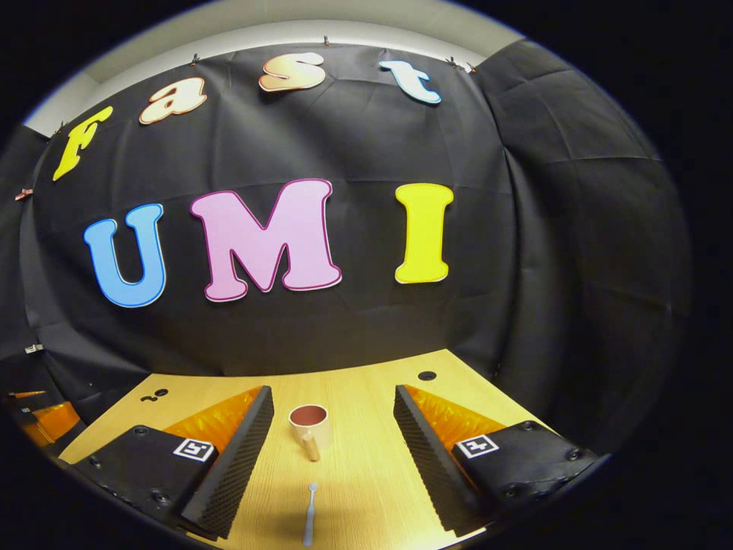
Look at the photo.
[INFO] distance point (458, 293) to the desktop at (366, 458): 23.0 inches
[INFO] distance point (444, 290) to point (142, 338): 38.3 inches
[INFO] distance point (249, 167) to point (263, 127): 5.6 inches
[INFO] distance point (241, 105) to point (320, 347): 32.7 inches
[INFO] point (444, 290) observed depth: 28.3 inches
[INFO] point (320, 347) distance from lens: 26.1 inches
